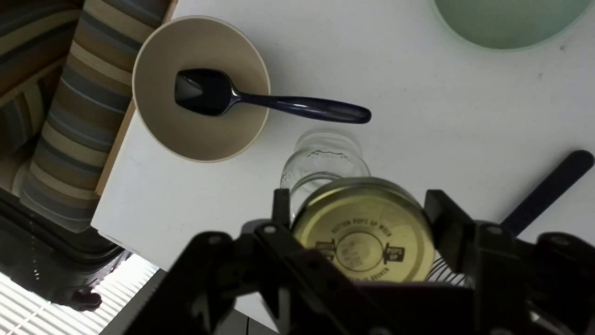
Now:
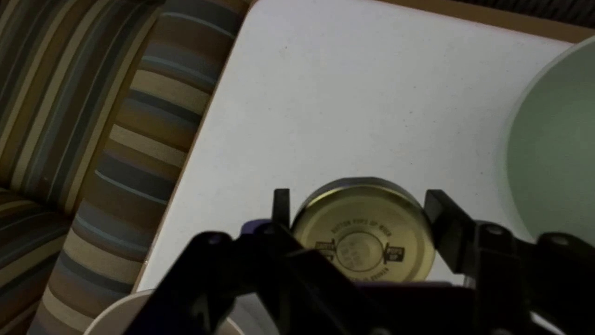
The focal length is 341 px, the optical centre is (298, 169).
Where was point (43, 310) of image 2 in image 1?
[75, 56]
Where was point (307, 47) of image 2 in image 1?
out of view
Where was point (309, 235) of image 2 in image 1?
moved
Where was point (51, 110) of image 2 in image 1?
out of view
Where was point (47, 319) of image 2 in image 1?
[80, 63]
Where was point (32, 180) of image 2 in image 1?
out of view
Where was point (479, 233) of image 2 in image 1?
on the gripper
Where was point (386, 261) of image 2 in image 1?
moved
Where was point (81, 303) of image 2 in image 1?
[109, 52]
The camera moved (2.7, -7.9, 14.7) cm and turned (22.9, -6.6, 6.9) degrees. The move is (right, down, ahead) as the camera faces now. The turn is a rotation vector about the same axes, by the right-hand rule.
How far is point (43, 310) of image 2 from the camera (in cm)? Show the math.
Match in image 1: (75, 56)
Lens distortion: small
Without the rotation = (75, 56) rotated by (-22.9, 6.6, -6.9) degrees = (131, 221)
Shift in y = 221 - 310 = -89 px
Pixels from centre = 221 - 169 = 52 px
Depth = (focal length × move down - pixels from centre × move ahead) / shift = (341 × (-7.9) - 52 × 14.7) / (-89) = (-2693.9 - 764.4) / (-89) = -3458.3 / (-89) = 38.9 cm
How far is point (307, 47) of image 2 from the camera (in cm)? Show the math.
Match in image 1: out of view, so can't triangulate
Depth by eye ≈ 29.5 cm
